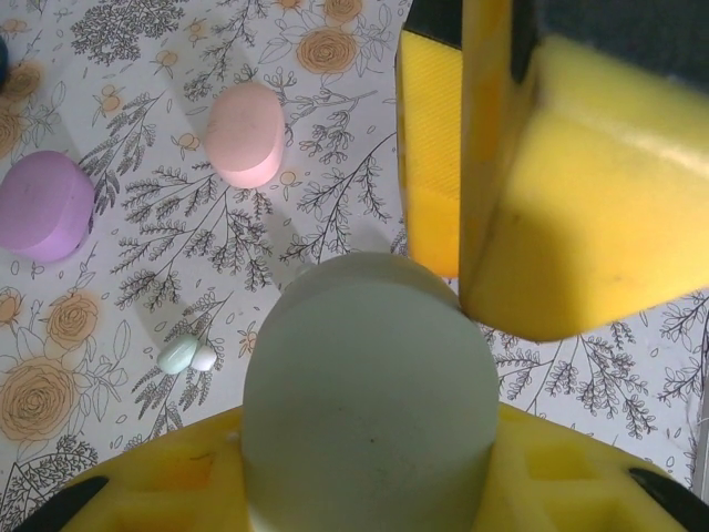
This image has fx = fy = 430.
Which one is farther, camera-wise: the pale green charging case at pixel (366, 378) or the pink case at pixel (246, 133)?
the pink case

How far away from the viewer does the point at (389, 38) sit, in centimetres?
about 28.4 cm

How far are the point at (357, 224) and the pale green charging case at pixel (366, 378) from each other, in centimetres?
about 18.3 cm

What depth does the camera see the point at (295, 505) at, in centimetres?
about 6.5 cm

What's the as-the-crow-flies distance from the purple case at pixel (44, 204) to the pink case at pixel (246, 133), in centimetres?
about 11.0 cm

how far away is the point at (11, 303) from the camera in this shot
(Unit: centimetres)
about 23.2 cm

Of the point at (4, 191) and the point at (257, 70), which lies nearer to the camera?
the point at (4, 191)

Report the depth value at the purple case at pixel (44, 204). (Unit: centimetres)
about 22.1 cm

